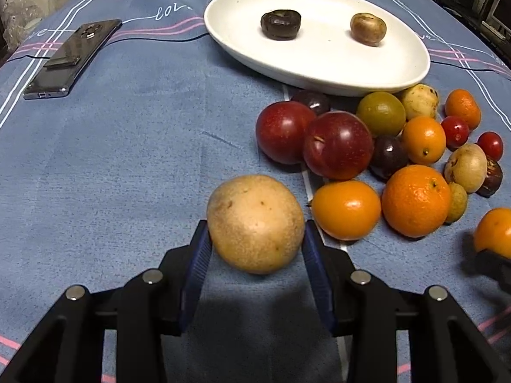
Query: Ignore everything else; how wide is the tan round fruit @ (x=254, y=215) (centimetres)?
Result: 4.0cm or so.
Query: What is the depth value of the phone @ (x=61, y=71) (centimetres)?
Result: The camera is 22.7cm from the phone @ (x=61, y=71).
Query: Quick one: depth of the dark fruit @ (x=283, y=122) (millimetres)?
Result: Depth: 154mm.
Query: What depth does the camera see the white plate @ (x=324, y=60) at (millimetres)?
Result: Around 252mm.
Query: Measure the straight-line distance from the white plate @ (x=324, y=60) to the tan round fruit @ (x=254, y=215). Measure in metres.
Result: Close to 0.206m.
